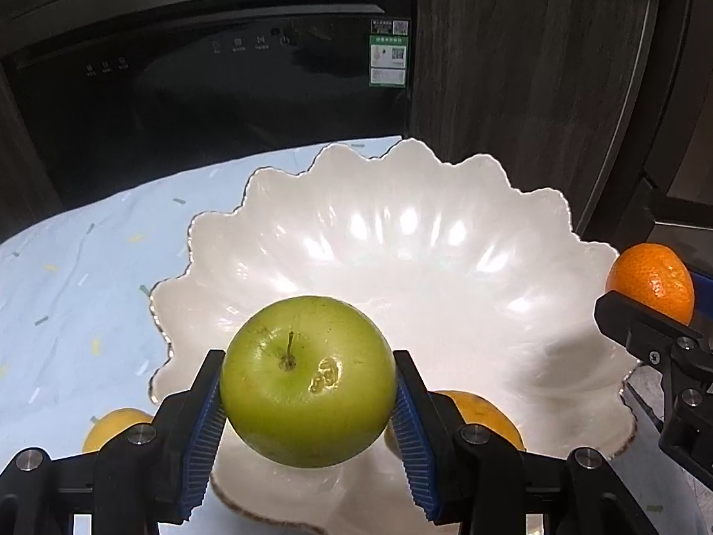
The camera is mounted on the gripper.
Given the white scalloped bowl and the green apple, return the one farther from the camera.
the white scalloped bowl
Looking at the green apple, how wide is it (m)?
0.045 m
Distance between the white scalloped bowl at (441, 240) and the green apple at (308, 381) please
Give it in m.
0.233 m
